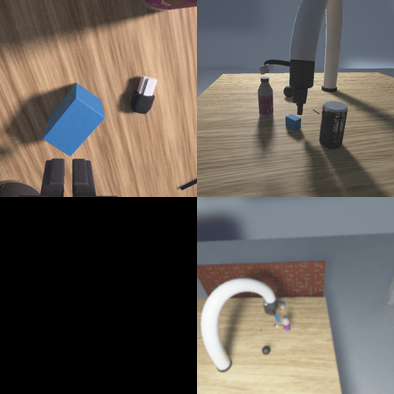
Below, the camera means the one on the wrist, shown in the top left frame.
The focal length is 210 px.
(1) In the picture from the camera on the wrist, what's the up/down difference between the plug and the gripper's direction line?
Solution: up: 4.0 cm
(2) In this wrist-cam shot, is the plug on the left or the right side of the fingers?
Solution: right
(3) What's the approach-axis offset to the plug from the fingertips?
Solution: 4.4 cm
